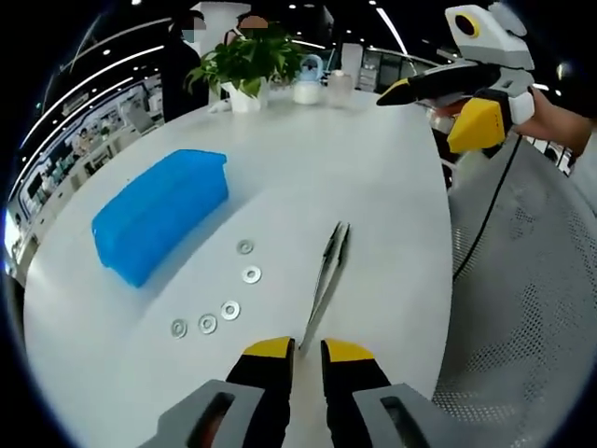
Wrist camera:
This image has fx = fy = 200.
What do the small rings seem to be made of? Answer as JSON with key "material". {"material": "metal"}
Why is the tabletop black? The tabletop is actually white, not black.
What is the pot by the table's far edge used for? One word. Planting
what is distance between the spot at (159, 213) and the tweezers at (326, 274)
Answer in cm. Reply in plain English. Between the spot at (159, 213) and the tweezers at (326, 274), the distance is 16 cm.
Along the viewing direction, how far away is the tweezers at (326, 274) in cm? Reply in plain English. The depth at the tweezers at (326, 274) is 16 cm.
